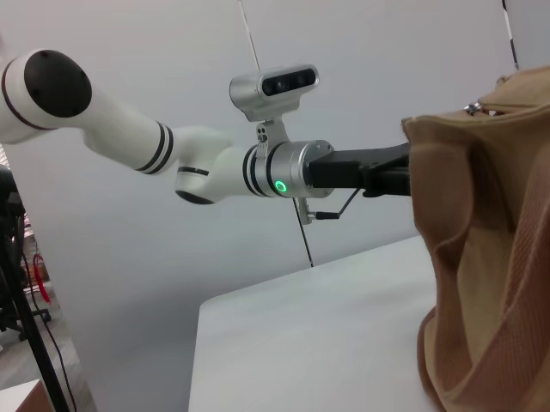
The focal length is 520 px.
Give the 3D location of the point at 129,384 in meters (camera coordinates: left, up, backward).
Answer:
(0.242, -0.284, -0.838)

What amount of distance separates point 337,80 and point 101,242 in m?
0.443

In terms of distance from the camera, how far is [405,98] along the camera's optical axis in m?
0.821

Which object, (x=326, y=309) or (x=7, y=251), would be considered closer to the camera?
(x=326, y=309)

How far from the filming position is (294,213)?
2.729ft

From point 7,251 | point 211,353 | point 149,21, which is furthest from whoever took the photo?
point 7,251

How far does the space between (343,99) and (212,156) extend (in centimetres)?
30.9

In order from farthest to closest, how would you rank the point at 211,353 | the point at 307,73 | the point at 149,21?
the point at 149,21 > the point at 211,353 > the point at 307,73

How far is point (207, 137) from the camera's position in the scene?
1.932 feet

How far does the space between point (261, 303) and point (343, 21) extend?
0.441 m

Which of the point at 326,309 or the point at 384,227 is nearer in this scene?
the point at 326,309

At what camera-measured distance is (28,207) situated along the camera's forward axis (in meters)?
0.793

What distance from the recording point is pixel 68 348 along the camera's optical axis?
2.693m

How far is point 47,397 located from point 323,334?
3.544ft

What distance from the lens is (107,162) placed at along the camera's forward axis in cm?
79.5

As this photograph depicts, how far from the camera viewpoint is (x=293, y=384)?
0.470 meters

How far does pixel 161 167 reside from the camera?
57.9cm

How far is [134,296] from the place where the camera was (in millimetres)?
821

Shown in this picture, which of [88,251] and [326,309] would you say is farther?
[88,251]

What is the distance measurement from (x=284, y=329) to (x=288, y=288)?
0.150m

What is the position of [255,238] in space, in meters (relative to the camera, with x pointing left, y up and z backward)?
(0.040, -0.049, -0.831)

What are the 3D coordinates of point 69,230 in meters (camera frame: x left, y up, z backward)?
(0.323, -0.035, -0.801)

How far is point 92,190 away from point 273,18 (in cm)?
38.0
